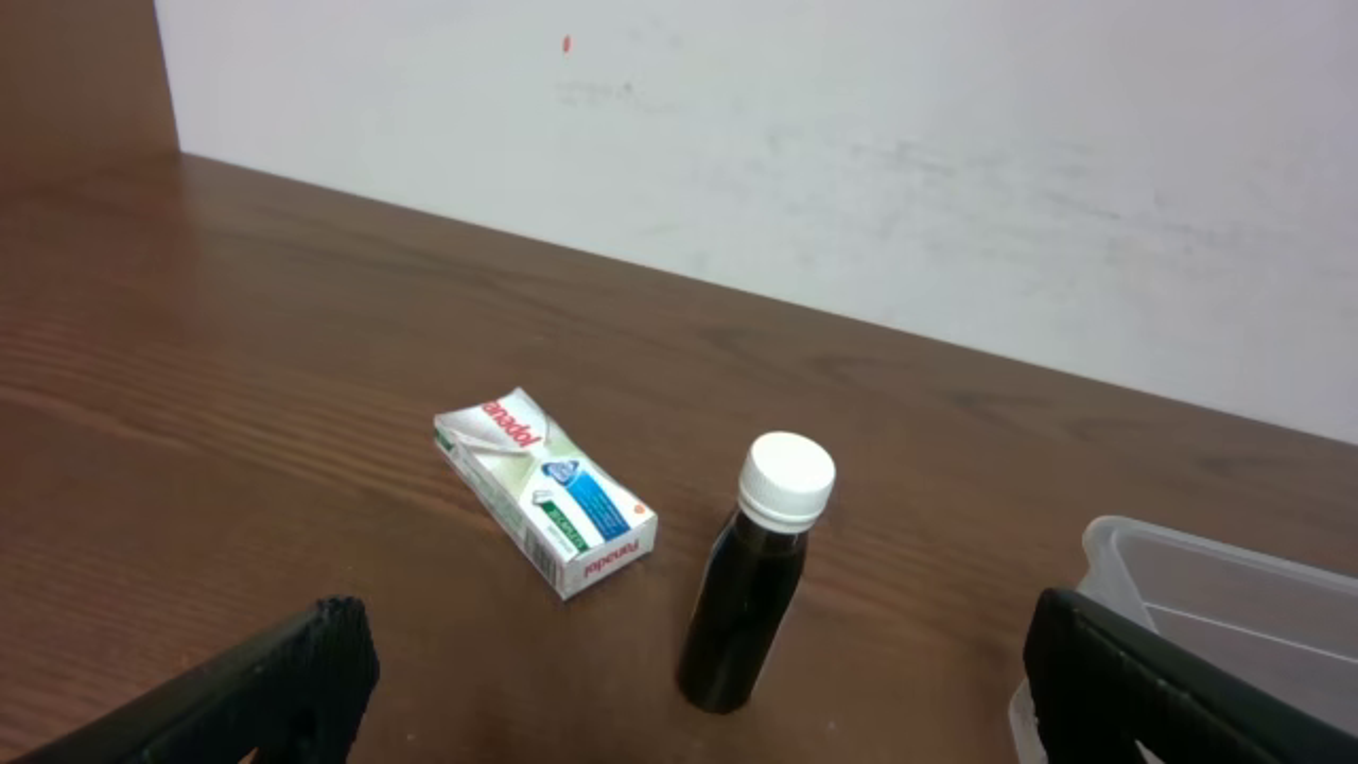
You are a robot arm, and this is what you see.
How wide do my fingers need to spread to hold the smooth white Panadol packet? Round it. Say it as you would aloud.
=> Five centimetres
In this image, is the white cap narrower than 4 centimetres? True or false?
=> True
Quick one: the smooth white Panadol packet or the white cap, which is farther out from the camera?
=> The smooth white Panadol packet
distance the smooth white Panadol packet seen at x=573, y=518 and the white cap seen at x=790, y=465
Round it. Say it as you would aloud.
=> Eleven centimetres
